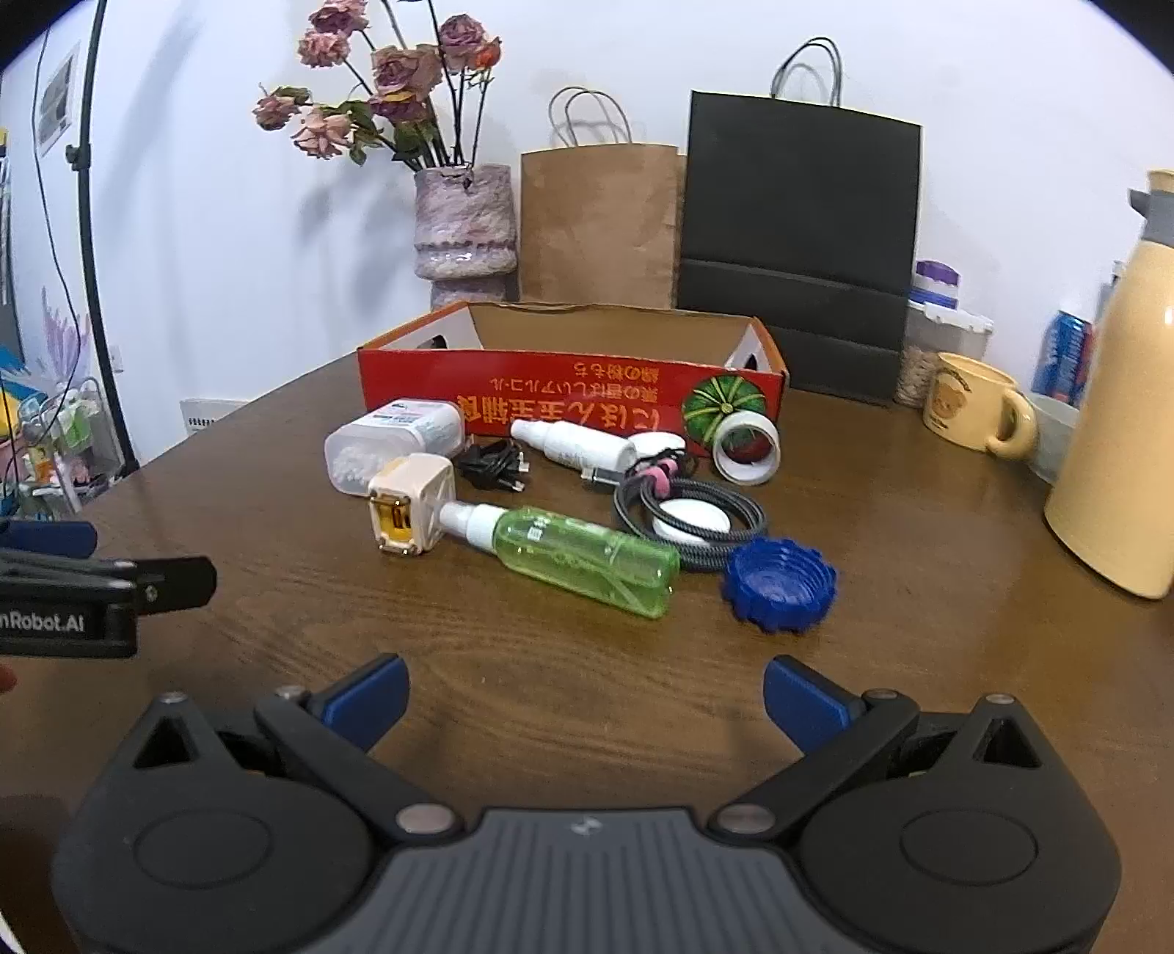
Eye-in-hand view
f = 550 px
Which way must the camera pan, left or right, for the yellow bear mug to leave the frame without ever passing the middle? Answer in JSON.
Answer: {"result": "left"}
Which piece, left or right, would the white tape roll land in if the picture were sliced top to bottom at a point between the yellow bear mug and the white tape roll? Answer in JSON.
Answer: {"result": "left"}
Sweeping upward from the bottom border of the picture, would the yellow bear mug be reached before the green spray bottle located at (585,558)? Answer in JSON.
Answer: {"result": "no"}
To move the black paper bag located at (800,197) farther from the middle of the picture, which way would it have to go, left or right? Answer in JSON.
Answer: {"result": "right"}
